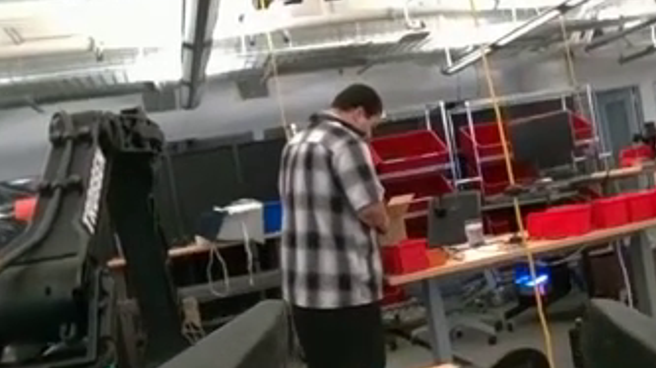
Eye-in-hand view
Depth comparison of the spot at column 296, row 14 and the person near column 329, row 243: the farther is the spot at column 296, row 14.
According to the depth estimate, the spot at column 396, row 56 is 500cm from the camera.
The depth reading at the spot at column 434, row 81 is 506cm.
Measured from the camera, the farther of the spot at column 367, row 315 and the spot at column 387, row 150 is the spot at column 387, row 150.
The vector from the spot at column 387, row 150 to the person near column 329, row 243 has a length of 261cm.
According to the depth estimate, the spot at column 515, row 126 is 433cm from the camera.
